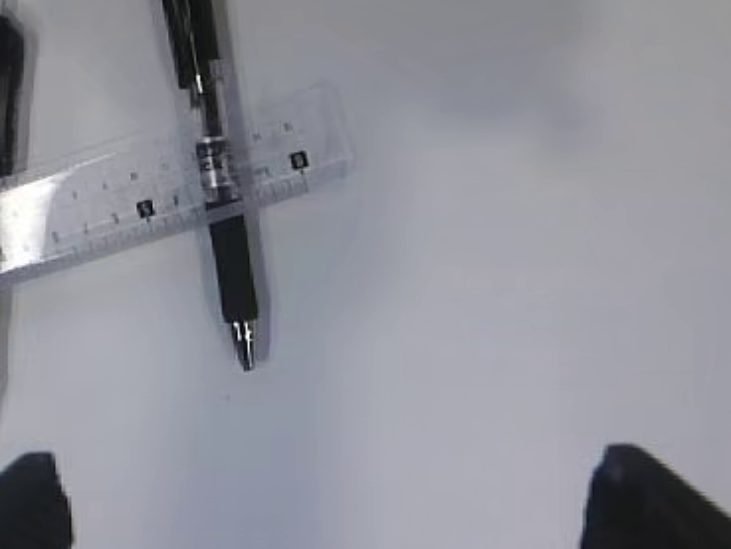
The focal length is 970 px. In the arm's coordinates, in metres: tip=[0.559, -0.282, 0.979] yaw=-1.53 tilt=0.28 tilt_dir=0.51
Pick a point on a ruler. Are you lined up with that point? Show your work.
Ruler: at (88, 203)
Where the gripper would land: (383, 250)
Gap right in the image: about -0.092 m
Gap up in the image: about 0.014 m
Image right, in the arm's axes = (cos(yaw), sin(yaw)) = (cos(-1.53), sin(-1.53)) = (0.041, -0.999)
Image up, in the arm's axes = (-sin(yaw), cos(yaw)) = (0.999, 0.041)
Move = gap right * image right + gap up * image up = -0.092 * (0.041, -0.999) + 0.014 * (0.999, 0.041) = (0.010, 0.092) m
Goal = tip + move = (0.559, -0.282) + (0.010, 0.092) = (0.569, -0.190) m
Distance to move = sqrt(0.010^2 + 0.092^2) = 0.093 m
Lined up (within 0.02 m)? 0.093 >= 0.02, so no
